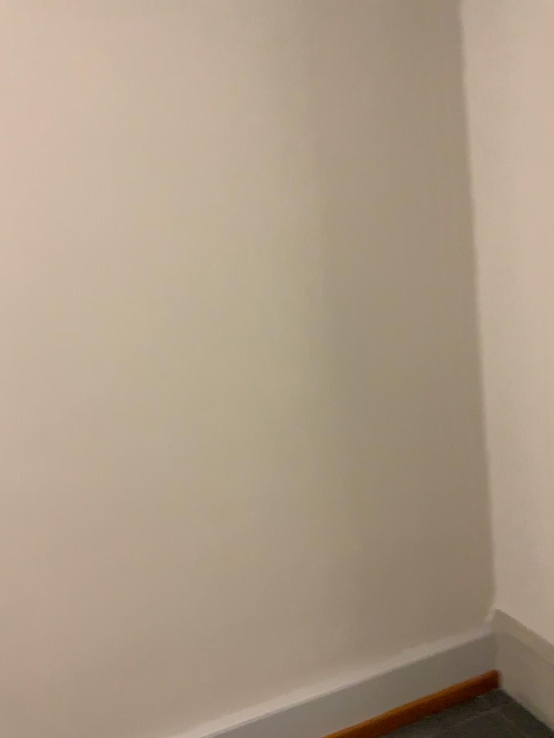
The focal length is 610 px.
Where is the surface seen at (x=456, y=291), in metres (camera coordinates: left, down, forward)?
(-0.57, -0.22, 1.93)

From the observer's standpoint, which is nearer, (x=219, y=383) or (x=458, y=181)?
(x=219, y=383)

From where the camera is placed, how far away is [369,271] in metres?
1.81

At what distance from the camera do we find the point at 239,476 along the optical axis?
5.67ft

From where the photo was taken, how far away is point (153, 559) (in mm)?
1660

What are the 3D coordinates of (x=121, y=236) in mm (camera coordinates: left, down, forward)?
(394, -318, 1560)

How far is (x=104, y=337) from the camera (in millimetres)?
1563

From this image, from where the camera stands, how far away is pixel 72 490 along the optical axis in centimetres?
157

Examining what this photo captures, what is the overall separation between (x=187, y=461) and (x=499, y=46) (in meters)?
1.50

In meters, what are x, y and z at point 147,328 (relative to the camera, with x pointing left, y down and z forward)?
(0.34, -0.08, 1.60)

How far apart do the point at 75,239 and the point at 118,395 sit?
1.34ft

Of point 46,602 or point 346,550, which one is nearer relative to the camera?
point 46,602

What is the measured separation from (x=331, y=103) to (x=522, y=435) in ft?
3.79

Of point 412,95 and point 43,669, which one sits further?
point 412,95

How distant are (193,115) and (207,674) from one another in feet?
5.08

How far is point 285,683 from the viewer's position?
6.05ft

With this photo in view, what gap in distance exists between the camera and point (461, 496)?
2004 millimetres

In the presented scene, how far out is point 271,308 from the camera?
67.6 inches

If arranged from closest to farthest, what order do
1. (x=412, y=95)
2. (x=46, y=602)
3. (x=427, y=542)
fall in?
(x=46, y=602) < (x=412, y=95) < (x=427, y=542)

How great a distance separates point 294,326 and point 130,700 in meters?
1.13

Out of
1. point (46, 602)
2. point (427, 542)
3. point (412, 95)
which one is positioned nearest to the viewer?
point (46, 602)

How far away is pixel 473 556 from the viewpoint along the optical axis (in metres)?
2.05

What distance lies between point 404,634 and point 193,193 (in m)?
1.52
